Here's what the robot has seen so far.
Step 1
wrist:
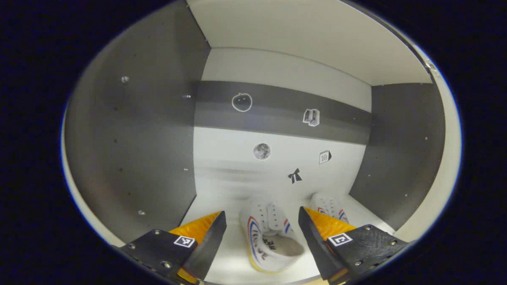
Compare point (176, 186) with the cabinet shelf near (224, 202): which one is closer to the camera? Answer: point (176, 186)
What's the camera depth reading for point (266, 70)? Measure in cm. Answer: 27.9
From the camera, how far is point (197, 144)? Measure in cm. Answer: 31.0
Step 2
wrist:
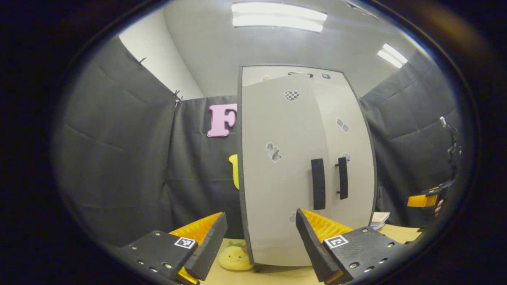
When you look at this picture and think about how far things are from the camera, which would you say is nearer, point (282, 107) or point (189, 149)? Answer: point (282, 107)
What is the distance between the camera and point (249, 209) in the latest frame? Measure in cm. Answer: 39.1
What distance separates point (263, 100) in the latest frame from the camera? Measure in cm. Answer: 46.7
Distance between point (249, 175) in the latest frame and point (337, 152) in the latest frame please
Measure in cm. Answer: 31.9
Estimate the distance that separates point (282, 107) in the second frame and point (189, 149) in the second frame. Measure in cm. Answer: 85.5
